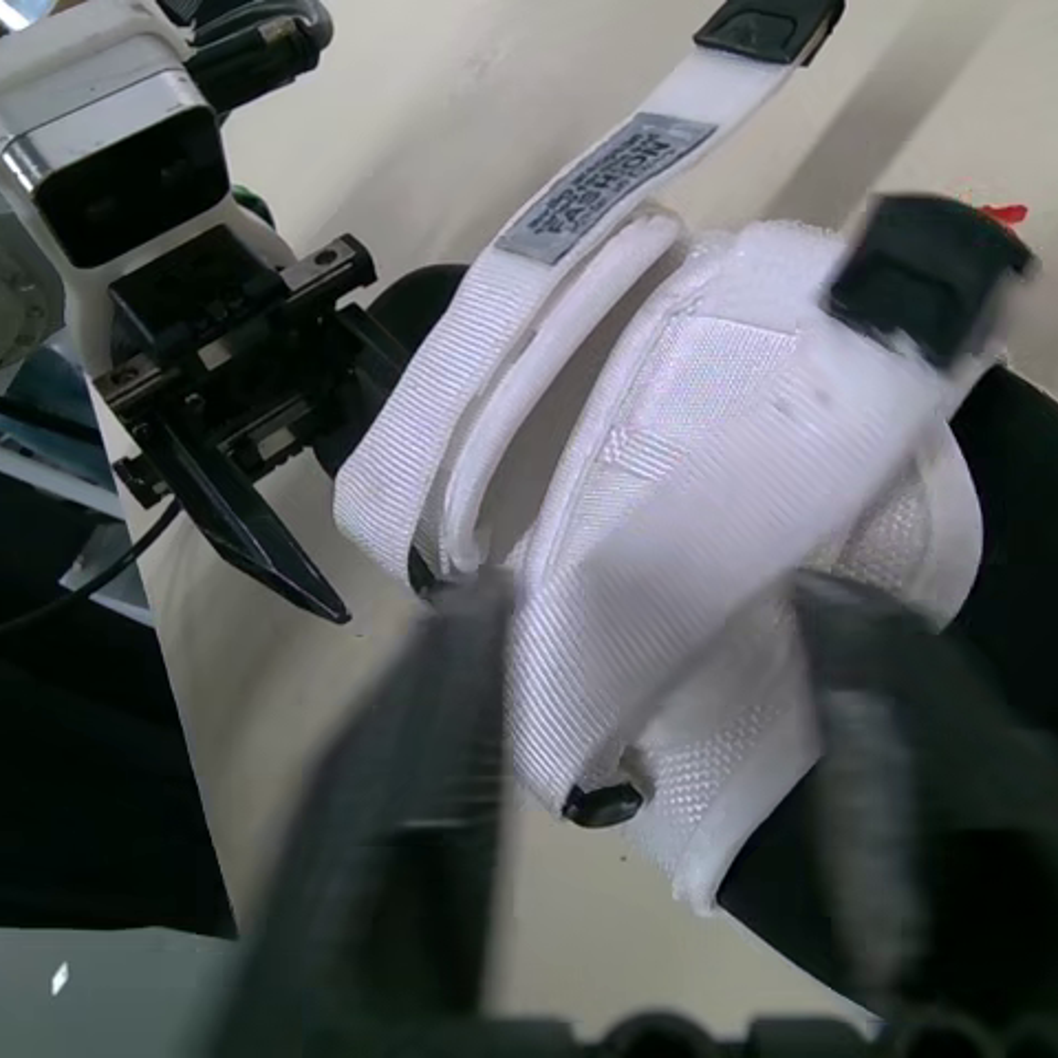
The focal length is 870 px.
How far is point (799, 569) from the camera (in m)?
0.102
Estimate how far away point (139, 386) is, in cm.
21.1
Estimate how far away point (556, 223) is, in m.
0.146
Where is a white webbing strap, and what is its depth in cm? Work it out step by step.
Location: (708, 98)
Edges: (350, 536), (720, 53)
Span in the image = sqrt((720 - 350)^2 + (536 - 53)^2) = 608 px
True span: about 11.0 cm
Distance from the camera = focal length * true span / span in the image = 870 * 11.0 / 608 = 15.7 cm
